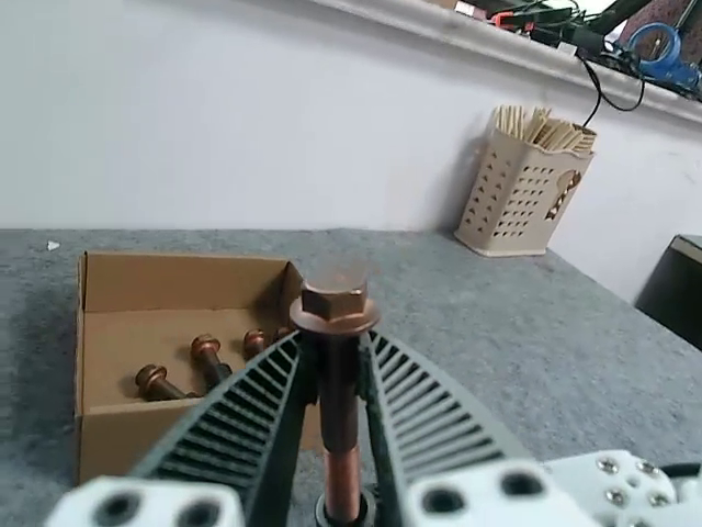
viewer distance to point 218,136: 47.8 centimetres
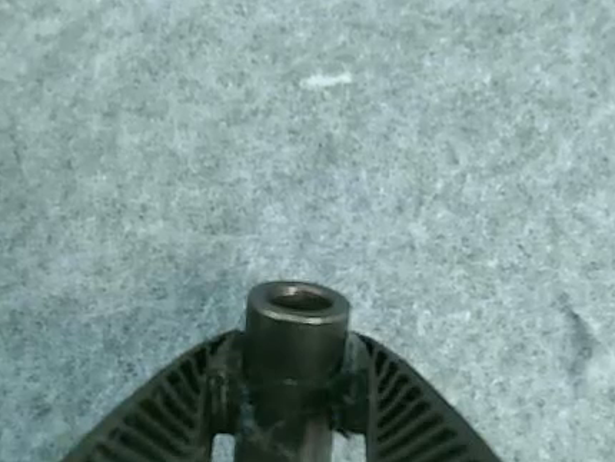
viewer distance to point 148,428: 9.7 centimetres
